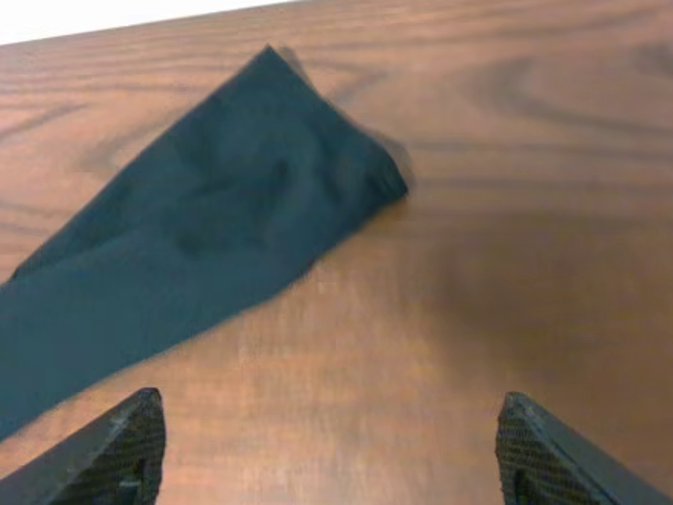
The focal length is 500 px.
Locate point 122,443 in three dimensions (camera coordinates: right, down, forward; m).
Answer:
(-0.033, 0.030, 0.076)

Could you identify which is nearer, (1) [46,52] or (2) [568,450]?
(2) [568,450]

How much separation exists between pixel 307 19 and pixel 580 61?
0.151m

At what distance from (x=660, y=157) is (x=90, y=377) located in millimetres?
284

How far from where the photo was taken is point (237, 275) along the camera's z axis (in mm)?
243

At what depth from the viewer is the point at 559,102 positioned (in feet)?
0.776

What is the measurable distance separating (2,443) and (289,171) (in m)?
0.195

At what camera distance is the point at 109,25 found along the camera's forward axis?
318mm

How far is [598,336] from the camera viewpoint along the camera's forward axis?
0.199 metres

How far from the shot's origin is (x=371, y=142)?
0.251m

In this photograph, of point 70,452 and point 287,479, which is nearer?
point 70,452

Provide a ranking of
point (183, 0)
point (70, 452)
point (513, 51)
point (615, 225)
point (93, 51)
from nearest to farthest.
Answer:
point (70, 452)
point (615, 225)
point (513, 51)
point (183, 0)
point (93, 51)

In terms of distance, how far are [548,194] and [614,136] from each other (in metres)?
0.041

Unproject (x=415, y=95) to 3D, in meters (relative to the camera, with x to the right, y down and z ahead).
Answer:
(0.041, -0.081, 0.256)

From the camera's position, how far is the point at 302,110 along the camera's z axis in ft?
0.876

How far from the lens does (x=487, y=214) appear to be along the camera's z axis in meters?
0.226

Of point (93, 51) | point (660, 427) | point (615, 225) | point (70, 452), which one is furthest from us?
point (93, 51)

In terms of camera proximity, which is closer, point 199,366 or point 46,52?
point 199,366

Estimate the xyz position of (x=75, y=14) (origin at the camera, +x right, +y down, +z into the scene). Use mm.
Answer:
(-166, -152, 310)

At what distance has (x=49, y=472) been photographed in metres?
0.064

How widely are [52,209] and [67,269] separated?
0.042 meters

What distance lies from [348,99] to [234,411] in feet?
0.546

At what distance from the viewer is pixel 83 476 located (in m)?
0.065
